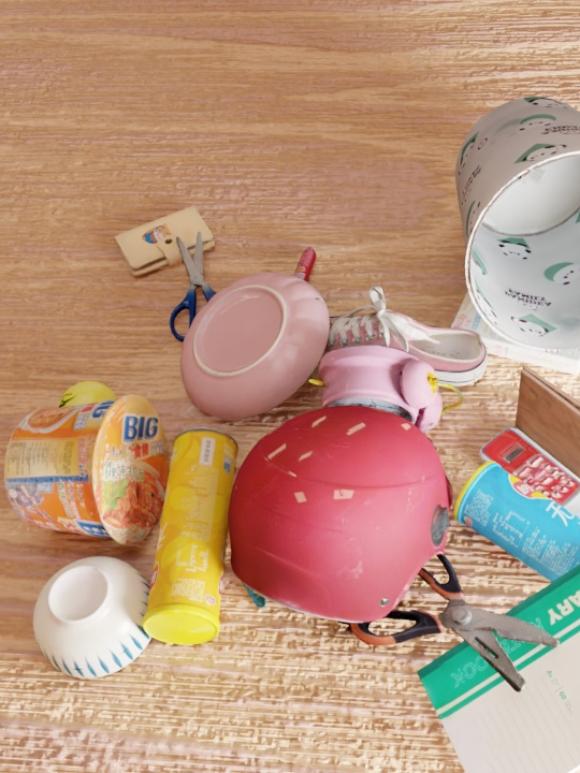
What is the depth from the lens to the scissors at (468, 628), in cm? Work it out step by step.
Opposite edges: (348, 625), (557, 645)
Actual size across the line of sight ≈ 19.4 cm
Size in the image = √((557 - 348)² + (645 - 625)²) = 210 px
Focal length ≈ 990 px
Depth = focal length × actual size / size in the image = 990 × 19.4 / 210 = 91.5 cm
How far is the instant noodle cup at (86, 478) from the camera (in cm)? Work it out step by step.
Opposite edges: (4, 469), (168, 469)
Actual size across the line of sight ≈ 16.7 cm
Size in the image = 168 - 4 = 164 px
Depth = focal length × actual size / size in the image = 990 × 16.7 / 164 = 100.8 cm
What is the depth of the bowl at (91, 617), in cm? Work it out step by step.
Opposite edges: (91, 556), (91, 678)
Actual size across the line of sight ≈ 11.6 cm
Size in the image = 678 - 556 = 122 px
Depth = focal length × actual size / size in the image = 990 × 11.6 / 122 = 94.1 cm
